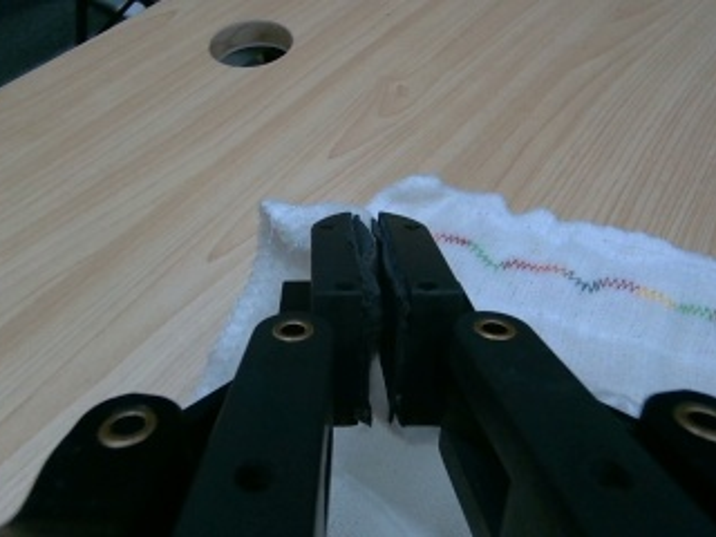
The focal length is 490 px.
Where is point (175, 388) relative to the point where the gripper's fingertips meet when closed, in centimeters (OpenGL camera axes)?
(-6.3, -4.6, -5.8)

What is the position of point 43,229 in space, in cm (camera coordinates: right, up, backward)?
(-13.8, 1.7, -20.6)

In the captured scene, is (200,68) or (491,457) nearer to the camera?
(491,457)

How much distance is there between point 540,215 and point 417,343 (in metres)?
0.145

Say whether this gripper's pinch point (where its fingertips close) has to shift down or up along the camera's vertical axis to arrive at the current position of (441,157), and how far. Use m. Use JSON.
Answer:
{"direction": "up", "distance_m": 0.048}

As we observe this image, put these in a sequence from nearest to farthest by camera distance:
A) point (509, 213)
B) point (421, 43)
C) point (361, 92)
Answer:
1. point (509, 213)
2. point (361, 92)
3. point (421, 43)

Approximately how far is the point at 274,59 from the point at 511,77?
0.139 metres

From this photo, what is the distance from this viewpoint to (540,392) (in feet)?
0.206

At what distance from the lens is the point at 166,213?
8.32 inches

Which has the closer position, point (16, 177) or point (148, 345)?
point (148, 345)

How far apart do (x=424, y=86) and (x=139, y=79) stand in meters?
0.158

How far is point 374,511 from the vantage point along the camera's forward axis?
0.145 meters

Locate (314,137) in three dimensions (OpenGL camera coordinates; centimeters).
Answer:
(-2.2, 6.5, -24.0)

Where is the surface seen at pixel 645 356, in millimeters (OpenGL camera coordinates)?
(101, -31, -175)

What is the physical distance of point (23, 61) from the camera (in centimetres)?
141.9

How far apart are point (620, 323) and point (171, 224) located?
18.4 centimetres

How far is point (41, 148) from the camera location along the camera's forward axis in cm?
23.5

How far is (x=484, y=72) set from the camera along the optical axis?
0.884 ft

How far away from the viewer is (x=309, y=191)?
0.219m

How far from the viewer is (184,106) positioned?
0.831 ft

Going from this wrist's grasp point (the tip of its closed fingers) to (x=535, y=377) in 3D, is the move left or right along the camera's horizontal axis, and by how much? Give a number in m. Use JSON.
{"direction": "right", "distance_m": 0.024}

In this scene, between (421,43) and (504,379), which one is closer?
(504,379)

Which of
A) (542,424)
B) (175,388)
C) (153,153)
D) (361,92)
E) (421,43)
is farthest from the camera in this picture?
(421,43)

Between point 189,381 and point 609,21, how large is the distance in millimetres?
312

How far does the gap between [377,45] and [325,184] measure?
11.4cm

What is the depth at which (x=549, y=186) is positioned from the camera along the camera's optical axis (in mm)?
222

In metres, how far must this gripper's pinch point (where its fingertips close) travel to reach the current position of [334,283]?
0.026
